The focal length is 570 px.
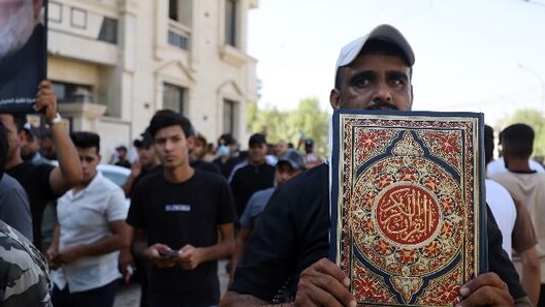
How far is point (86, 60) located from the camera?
17.3 m

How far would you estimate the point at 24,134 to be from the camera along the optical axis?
4.98m

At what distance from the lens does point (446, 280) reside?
141 cm

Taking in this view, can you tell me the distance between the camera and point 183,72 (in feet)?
70.6

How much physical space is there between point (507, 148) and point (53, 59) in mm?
15081

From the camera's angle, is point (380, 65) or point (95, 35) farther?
point (95, 35)

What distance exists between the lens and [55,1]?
16.1 m

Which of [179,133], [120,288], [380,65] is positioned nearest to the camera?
[380,65]

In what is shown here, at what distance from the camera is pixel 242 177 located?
8363 mm

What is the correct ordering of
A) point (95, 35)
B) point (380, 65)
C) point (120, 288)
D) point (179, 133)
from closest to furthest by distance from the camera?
point (380, 65)
point (179, 133)
point (120, 288)
point (95, 35)

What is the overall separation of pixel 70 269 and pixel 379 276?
3.34 meters

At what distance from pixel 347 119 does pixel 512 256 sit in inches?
111

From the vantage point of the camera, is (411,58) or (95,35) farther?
(95,35)

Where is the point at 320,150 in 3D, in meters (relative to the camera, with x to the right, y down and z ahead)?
(5.51, -0.36, 67.04)

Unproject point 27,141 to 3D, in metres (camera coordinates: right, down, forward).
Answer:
(-2.23, -0.11, 5.10)

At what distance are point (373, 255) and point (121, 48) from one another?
1785cm

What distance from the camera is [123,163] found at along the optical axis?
13686mm

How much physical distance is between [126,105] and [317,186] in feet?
56.7

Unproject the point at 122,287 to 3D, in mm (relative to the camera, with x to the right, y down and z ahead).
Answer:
(-2196, 1960, 8280)

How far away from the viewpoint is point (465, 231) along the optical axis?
1438 mm

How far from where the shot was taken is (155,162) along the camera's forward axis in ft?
24.1

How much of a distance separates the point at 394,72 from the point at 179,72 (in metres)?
19.9
